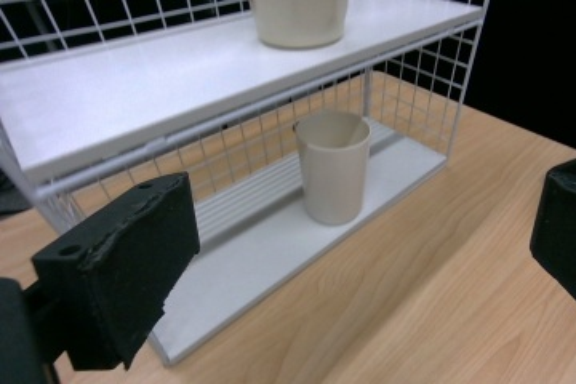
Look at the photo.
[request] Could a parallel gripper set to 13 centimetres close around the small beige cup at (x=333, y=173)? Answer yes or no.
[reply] Yes.
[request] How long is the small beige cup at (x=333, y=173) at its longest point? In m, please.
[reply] Roughly 0.119 metres.
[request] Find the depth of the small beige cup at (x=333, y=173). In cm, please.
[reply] Roughly 32.2 centimetres.
